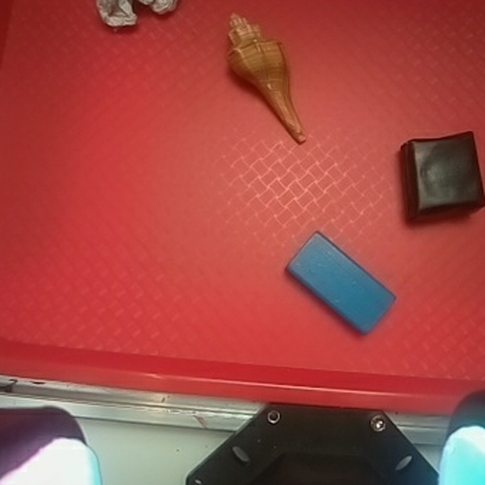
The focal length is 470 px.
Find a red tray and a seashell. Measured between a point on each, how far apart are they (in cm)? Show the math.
Red tray: pixel (250, 325), depth ≈ 29.2 cm
Seashell: pixel (266, 72), depth ≈ 28.8 cm
Offset in the image plane ≈ 15.7 cm
Depth offset = 29.2 - 28.8 = 0.4 cm
Total distance = √(offset in the image plane² + depth offset²) = √(15.7² + 0.4²) = 15.7 cm
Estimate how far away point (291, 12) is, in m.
0.309
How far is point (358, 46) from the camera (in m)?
0.307
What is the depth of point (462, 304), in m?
0.292
